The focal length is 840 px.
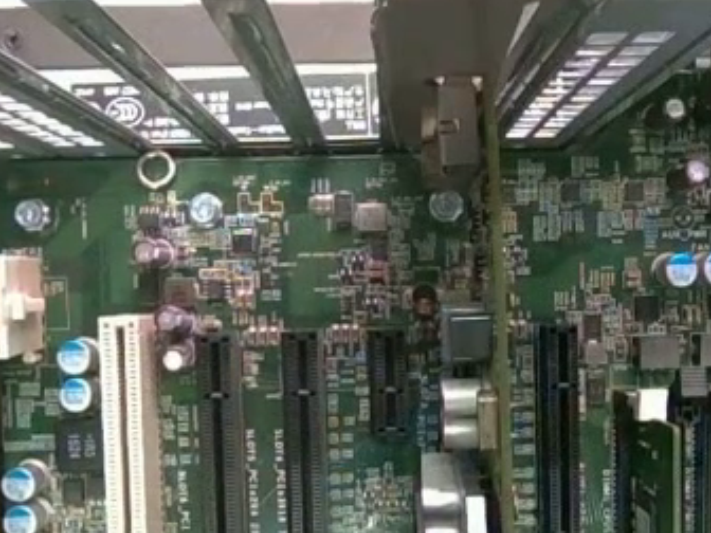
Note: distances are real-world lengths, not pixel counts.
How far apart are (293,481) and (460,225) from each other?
75mm

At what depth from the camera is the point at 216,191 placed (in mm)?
207

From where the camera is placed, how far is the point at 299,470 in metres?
0.204

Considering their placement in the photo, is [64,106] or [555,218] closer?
[64,106]

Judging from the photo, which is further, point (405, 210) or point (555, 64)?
point (405, 210)

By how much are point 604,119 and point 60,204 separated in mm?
129

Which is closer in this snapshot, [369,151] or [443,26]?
[443,26]

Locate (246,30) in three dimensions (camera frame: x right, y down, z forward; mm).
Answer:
(-14, -31, 115)

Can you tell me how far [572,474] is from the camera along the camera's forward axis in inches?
7.81

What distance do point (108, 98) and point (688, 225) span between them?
0.136m

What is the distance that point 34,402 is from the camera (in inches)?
8.09

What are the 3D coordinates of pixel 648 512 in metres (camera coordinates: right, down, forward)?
(0.067, 0.057, 0.183)

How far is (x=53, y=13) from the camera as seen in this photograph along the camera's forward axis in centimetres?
10.6

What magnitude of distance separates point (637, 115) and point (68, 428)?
6.21 inches

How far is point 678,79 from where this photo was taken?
0.194 meters

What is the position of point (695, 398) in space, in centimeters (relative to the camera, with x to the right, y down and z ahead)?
(7.8, 3.0, 18.3)

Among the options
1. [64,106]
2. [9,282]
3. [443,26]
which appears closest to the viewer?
[443,26]

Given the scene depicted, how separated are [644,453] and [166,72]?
13.2 cm

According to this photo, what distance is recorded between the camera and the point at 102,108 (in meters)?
0.164

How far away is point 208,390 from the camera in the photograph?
0.667 ft

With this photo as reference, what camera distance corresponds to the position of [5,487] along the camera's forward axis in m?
0.200

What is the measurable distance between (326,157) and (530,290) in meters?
0.060

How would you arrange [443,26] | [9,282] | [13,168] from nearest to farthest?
[443,26]
[9,282]
[13,168]
